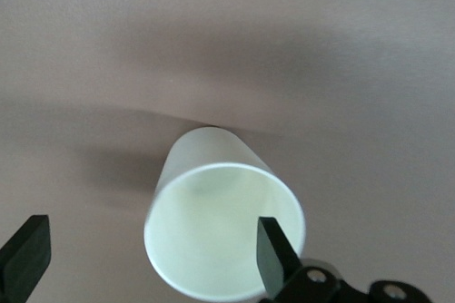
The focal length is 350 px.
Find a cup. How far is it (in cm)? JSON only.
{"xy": [218, 248], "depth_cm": 20.1}
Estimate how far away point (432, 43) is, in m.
0.229
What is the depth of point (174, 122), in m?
0.241
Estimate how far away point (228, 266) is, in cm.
19.0
